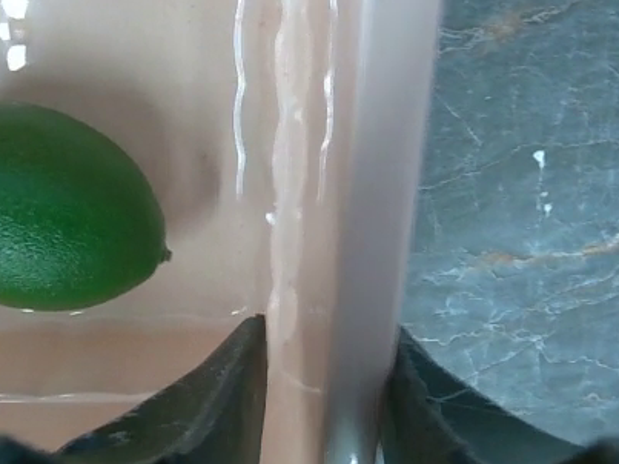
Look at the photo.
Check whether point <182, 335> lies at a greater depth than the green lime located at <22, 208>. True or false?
True.

